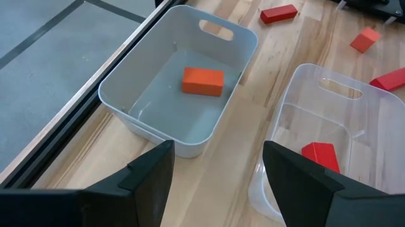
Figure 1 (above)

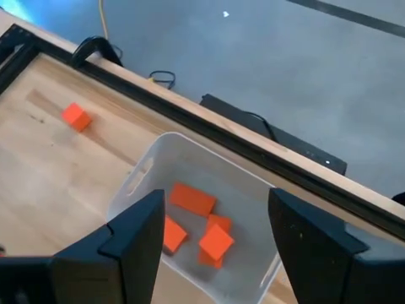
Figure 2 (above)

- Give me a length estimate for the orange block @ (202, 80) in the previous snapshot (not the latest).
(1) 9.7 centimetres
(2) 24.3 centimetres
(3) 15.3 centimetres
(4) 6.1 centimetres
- (4) 6.1 centimetres
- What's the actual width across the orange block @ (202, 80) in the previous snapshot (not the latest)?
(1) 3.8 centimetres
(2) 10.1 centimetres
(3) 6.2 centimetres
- (1) 3.8 centimetres
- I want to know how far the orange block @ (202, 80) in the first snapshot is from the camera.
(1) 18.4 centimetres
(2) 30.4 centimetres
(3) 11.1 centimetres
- (2) 30.4 centimetres
